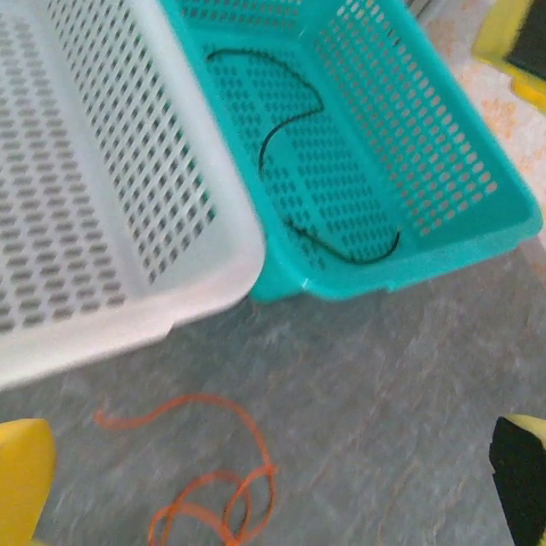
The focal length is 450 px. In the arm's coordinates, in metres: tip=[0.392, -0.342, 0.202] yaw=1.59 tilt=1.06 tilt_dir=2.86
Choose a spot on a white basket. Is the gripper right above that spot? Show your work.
White basket: pixel (81, 221)
Going straight down, the gripper lands at: (113, 497)
Gap right in the image ≈ -0.050 m
Gap up in the image ≈ 0.161 m
Image right, in the arm's axes = (cos(yaw), sin(yaw)) = (cos(1.59), sin(1.59)) = (-0.019, 1.000)
Image up, in the arm's axes = (-sin(yaw), cos(yaw)) = (-1.000, -0.019)
Move = gap right · image right + gap up · image up = -0.050 · (-0.019, 1.000) + 0.161 · (-1.000, -0.019) = (-0.160, -0.053) m
New position = tip + move = (0.392, -0.342) + (-0.160, -0.053) = (0.232, -0.395) m
Distance to move = √((-0.160)² + (-0.053)²) = 0.169 m
Lined up (within 0.02 m)? 0.169 ≥ 0.02, so no
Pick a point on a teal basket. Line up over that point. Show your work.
Teal basket: pixel (385, 188)
Going straight down, the gripper lands at: (113, 497)
Gap right in the image ≈ 0.211 m
Gap up in the image ≈ 0.281 m
Image right, in the arm's axes = (cos(yaw), sin(yaw)) = (cos(1.59), sin(1.59)) = (-0.019, 1.000)
Image up, in the arm's axes = (-sin(yaw), cos(yaw)) = (-1.000, -0.019)
Move = gap right · image right + gap up · image up = 0.211 · (-0.019, 1.000) + 0.281 · (-1.000, -0.019) = (-0.285, 0.206) m
New position = tip + move = (0.392, -0.342) + (-0.285, 0.206) = (0.107, -0.136) m
Distance to move = √((-0.285)² + 0.206²) = 0.352 m
Lined up already (within 0.02 m)? 0.352 ≥ 0.02, so no
